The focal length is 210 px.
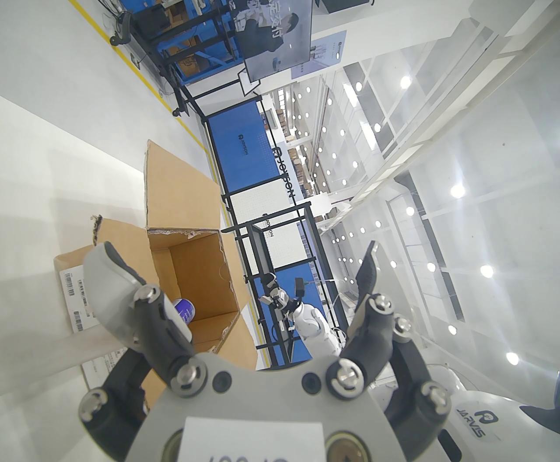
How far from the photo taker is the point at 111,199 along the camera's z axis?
443mm

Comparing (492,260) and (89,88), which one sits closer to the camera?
(89,88)

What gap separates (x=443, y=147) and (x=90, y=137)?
547.4 centimetres

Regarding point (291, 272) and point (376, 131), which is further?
point (376, 131)

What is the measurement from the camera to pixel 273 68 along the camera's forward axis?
258.5 centimetres

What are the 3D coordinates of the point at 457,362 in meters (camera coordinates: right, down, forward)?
(4.144, 2.798, 4.235)

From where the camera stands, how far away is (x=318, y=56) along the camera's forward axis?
312.7 centimetres

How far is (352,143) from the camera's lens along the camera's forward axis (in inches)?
207.29

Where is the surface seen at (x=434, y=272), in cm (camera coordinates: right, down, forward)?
(372.4, 85.0, 453.8)

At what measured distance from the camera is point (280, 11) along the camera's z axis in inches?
76.32

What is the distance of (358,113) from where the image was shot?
4681 mm

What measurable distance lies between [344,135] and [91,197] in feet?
19.613

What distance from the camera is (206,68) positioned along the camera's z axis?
283.9 cm

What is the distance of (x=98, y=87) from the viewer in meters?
1.368

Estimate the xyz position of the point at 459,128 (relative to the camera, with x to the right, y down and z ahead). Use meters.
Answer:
(3.585, -1.979, 3.661)

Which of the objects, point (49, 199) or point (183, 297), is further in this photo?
point (183, 297)

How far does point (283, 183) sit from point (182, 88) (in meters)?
1.963

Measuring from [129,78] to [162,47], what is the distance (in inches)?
33.97

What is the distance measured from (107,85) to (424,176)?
5437mm

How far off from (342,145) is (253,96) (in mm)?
3033

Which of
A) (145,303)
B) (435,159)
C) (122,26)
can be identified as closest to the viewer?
(145,303)

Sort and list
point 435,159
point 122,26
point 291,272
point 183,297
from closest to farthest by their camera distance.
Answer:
point 183,297
point 122,26
point 291,272
point 435,159

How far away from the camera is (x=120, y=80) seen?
1.638m
